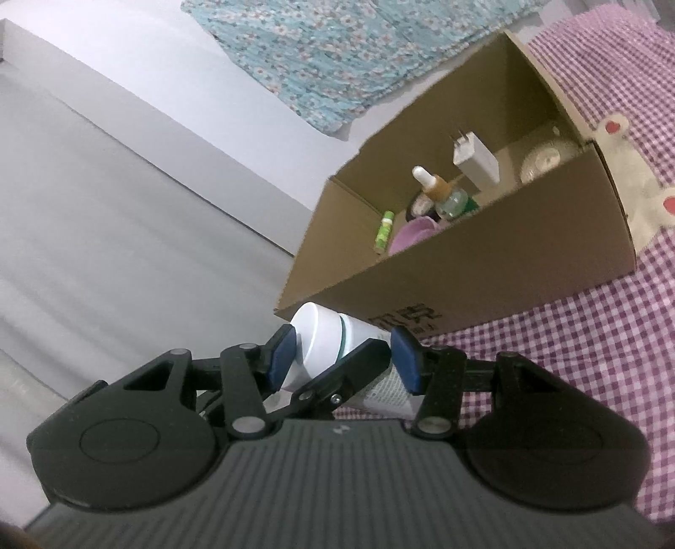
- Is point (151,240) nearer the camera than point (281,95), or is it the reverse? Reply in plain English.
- That would be point (151,240).
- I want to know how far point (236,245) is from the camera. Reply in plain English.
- It's about 49.4 inches away.
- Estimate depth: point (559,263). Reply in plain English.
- Depth: 7.3 inches.
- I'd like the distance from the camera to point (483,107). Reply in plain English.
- Depth: 12.0 inches.
